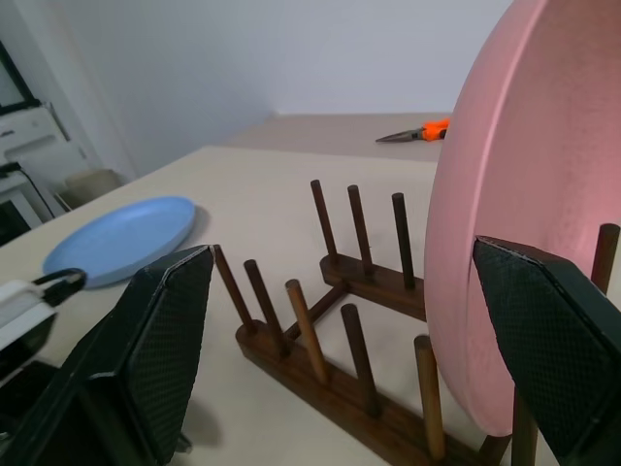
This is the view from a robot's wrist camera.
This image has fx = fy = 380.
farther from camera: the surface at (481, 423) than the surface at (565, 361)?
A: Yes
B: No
A: Yes
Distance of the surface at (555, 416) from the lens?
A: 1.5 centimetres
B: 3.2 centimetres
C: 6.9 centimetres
C: 6.9 centimetres
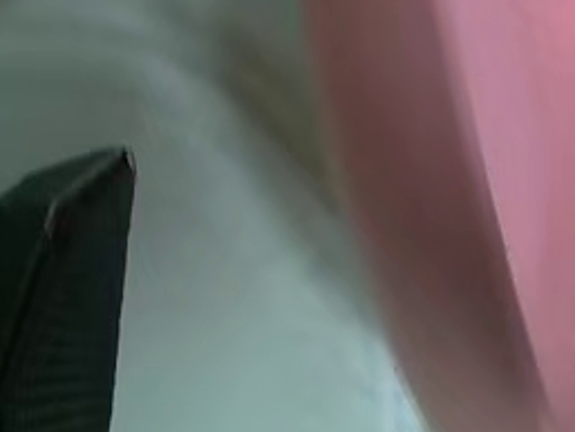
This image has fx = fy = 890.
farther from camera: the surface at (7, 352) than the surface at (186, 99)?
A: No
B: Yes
A: No
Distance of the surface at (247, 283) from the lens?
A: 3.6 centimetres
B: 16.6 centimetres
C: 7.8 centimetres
B: 16.6 centimetres
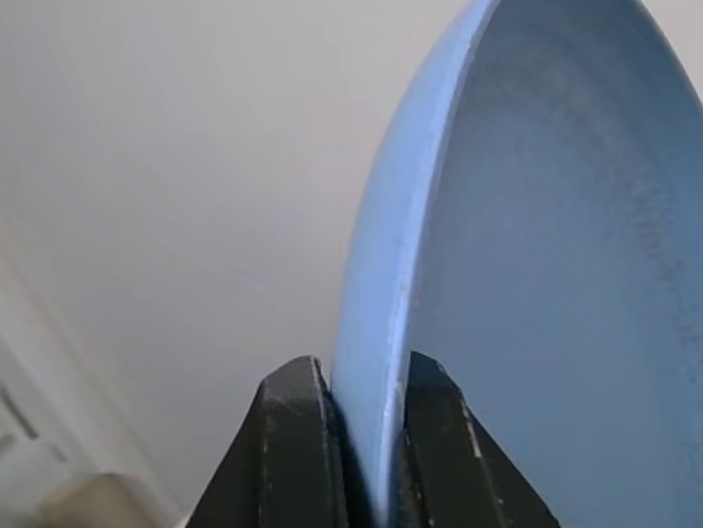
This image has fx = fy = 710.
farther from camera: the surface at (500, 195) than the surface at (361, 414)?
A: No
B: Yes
B: Yes
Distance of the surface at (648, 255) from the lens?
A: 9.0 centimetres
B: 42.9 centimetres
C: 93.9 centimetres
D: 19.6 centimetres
D: 19.6 centimetres
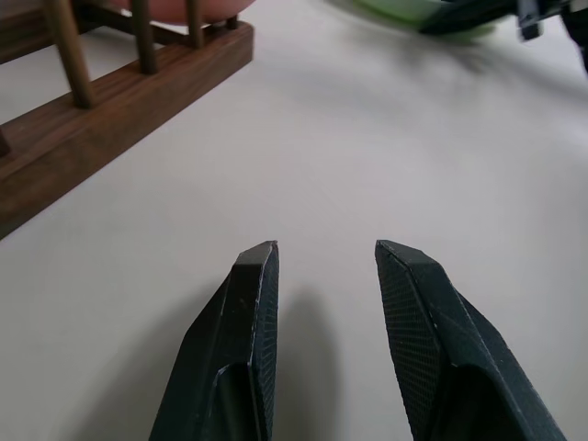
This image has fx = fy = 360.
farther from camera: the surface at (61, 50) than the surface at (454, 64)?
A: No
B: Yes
A: No
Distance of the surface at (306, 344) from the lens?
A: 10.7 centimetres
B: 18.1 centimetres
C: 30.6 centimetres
A: 10.7 centimetres
